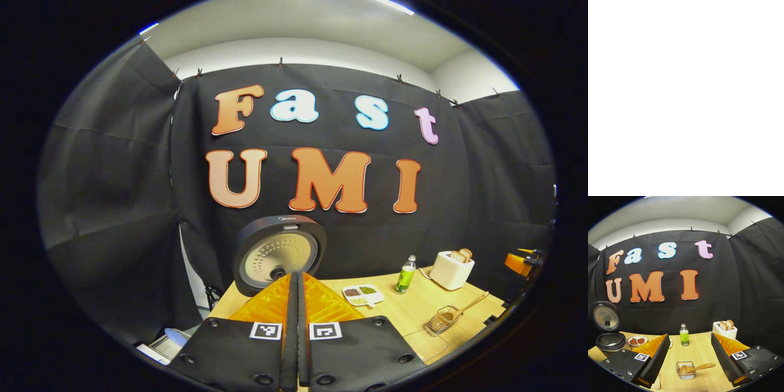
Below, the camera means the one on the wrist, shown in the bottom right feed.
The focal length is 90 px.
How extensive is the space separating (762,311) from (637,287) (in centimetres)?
119.0

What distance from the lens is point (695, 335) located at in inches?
28.02

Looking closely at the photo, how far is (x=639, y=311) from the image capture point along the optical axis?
2.479ft

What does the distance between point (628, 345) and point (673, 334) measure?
48.2 cm

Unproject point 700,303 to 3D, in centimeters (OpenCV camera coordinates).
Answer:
(13.5, 9.9, 79.5)

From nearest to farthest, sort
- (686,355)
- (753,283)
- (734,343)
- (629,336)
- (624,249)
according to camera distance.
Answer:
(734,343)
(686,355)
(629,336)
(753,283)
(624,249)

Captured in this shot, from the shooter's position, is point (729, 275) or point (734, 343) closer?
point (734, 343)

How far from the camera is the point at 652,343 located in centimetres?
10.2

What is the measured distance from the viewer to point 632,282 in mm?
733

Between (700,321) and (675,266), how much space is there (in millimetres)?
649

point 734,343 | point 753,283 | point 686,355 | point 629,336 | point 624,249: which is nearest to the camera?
point 734,343

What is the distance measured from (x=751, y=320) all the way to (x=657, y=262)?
3.743 feet

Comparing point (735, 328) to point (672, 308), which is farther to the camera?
point (672, 308)

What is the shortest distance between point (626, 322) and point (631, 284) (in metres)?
0.481

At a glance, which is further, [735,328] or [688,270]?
[688,270]

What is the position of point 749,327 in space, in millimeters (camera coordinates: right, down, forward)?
(650, 382, 644)

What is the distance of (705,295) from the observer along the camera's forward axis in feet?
2.615

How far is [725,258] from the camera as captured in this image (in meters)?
0.821

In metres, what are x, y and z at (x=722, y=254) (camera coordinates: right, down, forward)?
(0.398, -0.506, 0.820)

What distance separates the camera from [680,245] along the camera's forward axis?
0.775m

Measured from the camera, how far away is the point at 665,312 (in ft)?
2.545

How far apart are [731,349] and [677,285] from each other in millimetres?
733

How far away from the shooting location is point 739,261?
0.793 m
